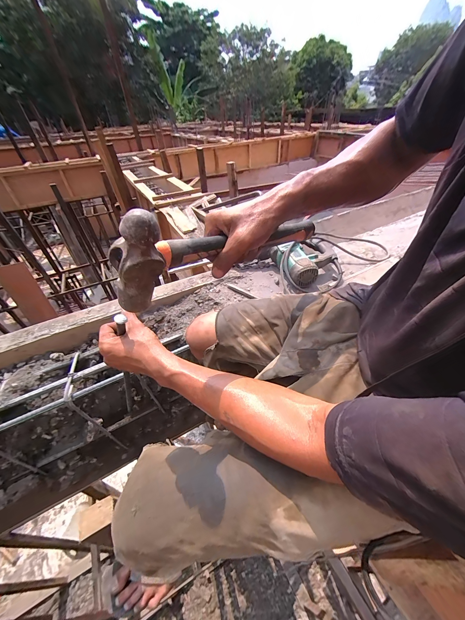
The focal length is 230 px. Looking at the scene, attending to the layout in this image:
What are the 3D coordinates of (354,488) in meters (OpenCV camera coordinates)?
(0.099, 0.145, 0.184)

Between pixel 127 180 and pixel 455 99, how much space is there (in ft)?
7.522

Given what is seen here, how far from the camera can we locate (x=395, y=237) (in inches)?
36.83

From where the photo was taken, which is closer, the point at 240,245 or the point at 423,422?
the point at 423,422

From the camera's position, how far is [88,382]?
59.2 centimetres

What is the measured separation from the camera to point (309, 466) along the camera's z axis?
0.720 feet

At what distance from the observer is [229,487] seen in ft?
0.845

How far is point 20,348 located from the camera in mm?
564

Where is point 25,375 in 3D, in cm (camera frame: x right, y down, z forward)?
(-50.1, 15.8, 54.8)

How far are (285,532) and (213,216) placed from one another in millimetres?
363

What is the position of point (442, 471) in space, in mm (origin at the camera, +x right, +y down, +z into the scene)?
(118, 91, 127)

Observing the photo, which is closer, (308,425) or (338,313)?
(308,425)

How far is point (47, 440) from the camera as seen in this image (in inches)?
22.17

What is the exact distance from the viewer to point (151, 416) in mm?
669

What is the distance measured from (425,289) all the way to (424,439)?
130 mm

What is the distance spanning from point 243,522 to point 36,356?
625 millimetres

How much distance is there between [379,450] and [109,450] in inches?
30.07

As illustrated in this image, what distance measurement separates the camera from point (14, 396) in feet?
1.675

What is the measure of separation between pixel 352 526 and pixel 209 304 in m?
0.541

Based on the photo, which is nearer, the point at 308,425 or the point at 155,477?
the point at 308,425

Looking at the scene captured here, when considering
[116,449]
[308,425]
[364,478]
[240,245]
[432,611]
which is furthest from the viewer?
[116,449]

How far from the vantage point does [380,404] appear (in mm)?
183

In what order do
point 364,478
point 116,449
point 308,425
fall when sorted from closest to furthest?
point 364,478 < point 308,425 < point 116,449
